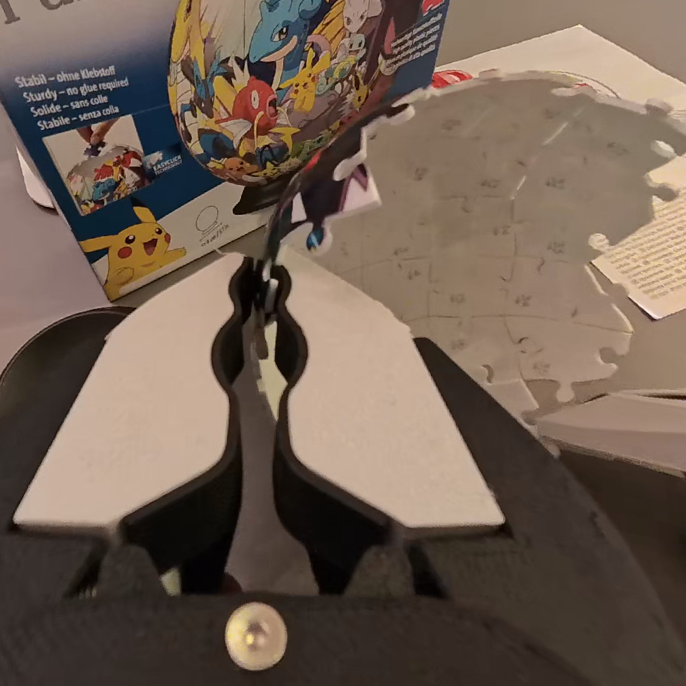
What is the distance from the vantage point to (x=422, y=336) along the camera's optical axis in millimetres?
191

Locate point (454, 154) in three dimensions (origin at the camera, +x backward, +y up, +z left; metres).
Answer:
(-0.140, 0.054, -0.030)

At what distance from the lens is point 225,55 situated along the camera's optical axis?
0.16 m

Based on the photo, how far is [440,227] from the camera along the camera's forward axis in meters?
0.16

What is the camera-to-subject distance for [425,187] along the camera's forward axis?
14.7 centimetres

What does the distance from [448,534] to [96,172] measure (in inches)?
6.43

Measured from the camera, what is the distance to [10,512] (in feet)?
0.20

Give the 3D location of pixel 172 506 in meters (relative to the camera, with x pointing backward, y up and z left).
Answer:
(-0.065, -0.021, 0.023)

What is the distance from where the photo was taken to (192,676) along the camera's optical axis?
0.05 metres

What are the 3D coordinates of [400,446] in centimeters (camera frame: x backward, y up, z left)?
(-7.7, -1.5, -0.7)

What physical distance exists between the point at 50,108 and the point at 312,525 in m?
0.15

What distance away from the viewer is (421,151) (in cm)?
13.5

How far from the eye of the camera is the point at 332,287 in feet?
0.36

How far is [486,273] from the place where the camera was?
0.578 ft
